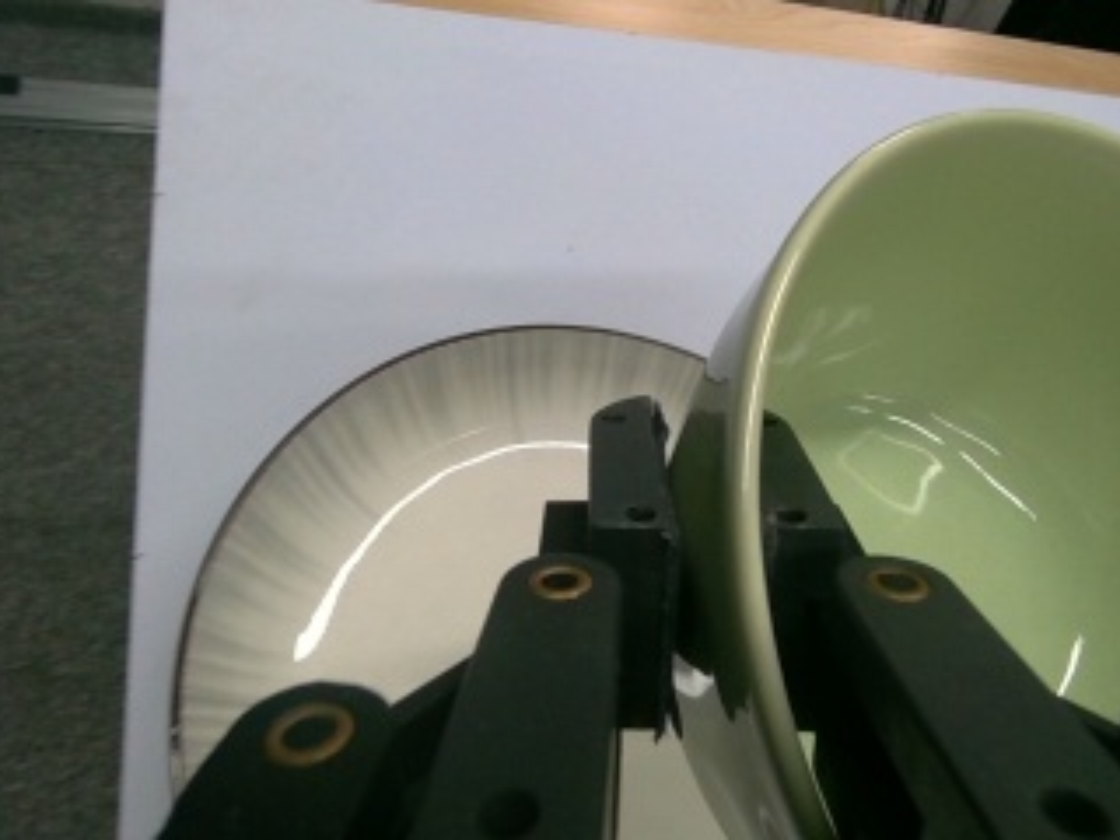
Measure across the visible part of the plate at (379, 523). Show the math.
True size ≈ 13.9 cm
Opposite edges: (173, 773), (570, 330)
Apparent size = √((570 − 173)² + (773 − 330)²) = 595 px
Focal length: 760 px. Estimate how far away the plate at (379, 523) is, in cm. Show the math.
Distance = focal length × true size ÷ apparent size = 760 × 13.9 ÷ 595 = 17.8 cm
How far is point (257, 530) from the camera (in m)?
0.168
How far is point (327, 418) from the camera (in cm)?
18.4
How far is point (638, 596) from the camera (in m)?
0.073
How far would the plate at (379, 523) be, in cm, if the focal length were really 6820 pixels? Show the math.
Distance = focal length × true size ÷ apparent size = 6820 × 13.9 ÷ 595 = 159.3 cm
